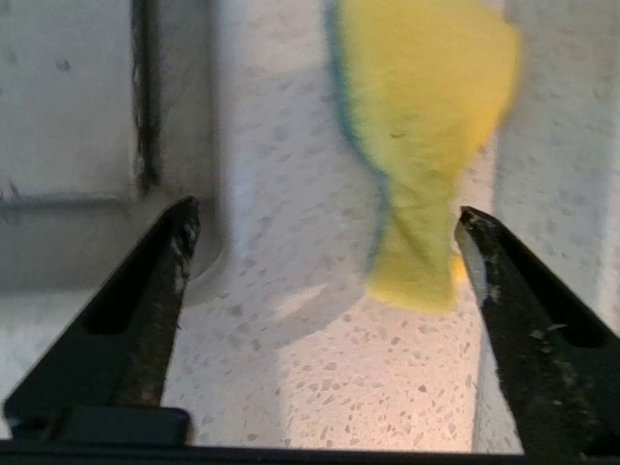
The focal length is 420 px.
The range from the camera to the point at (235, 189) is 0.15 m.
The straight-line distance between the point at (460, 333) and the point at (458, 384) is 0.02 m.
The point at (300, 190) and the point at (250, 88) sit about 0.04 m from each other.
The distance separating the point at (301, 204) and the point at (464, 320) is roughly 0.09 m.
